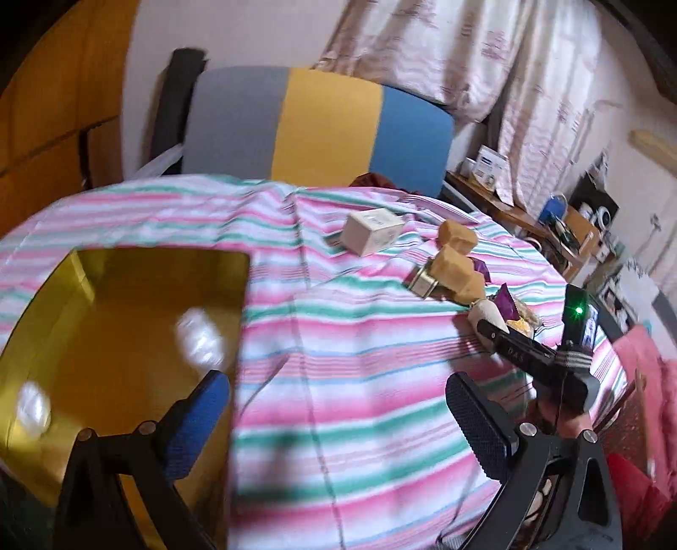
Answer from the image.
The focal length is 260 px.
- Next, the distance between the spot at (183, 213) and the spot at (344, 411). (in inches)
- About 16.0 in.
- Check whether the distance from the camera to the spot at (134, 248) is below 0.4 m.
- Yes.
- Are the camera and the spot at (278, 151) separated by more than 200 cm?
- No.
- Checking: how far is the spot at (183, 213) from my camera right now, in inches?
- About 15.1 in.
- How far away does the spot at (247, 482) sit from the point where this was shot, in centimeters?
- About 14.5 cm.
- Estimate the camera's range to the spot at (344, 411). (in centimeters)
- About 20.9 cm.
